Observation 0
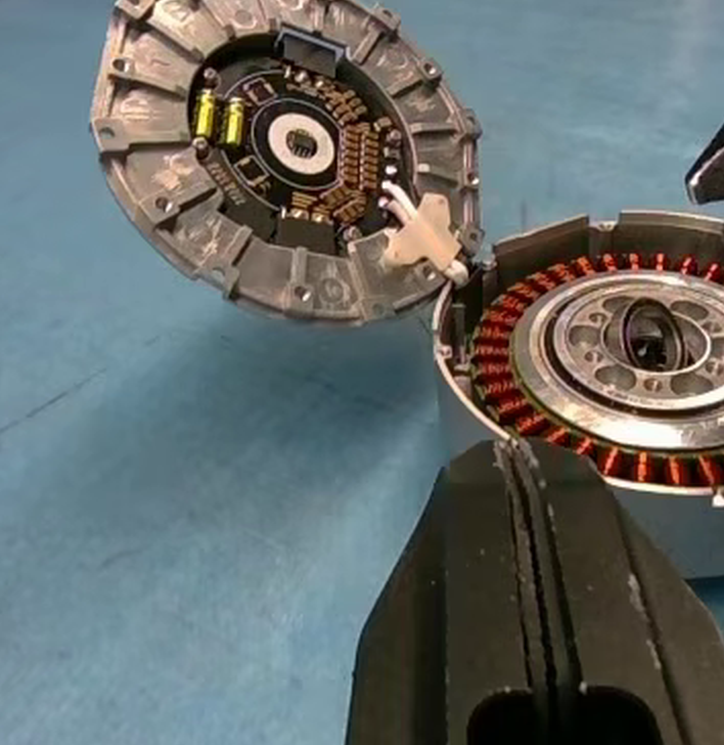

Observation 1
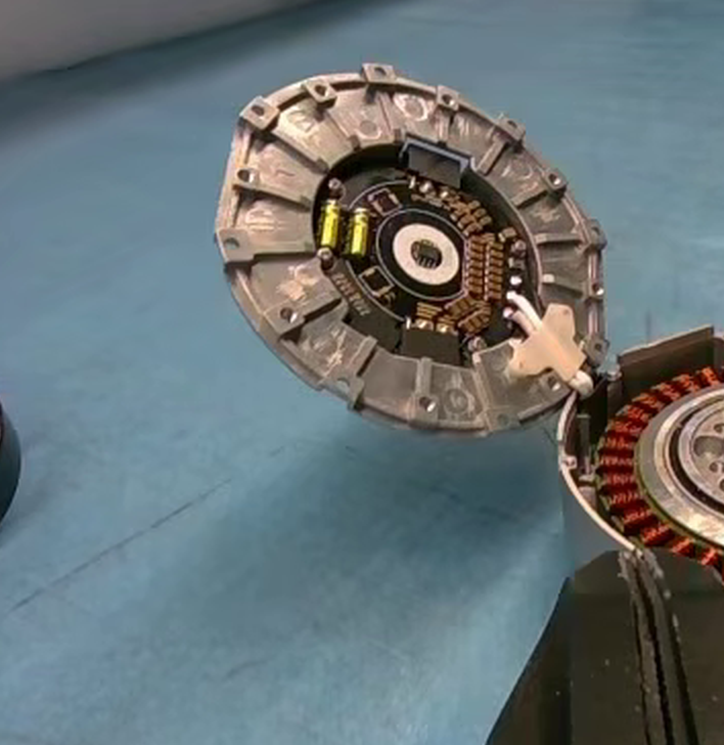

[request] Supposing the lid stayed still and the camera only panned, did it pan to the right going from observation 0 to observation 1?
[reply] no
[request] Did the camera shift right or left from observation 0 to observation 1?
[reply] left
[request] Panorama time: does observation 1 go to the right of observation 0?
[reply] no
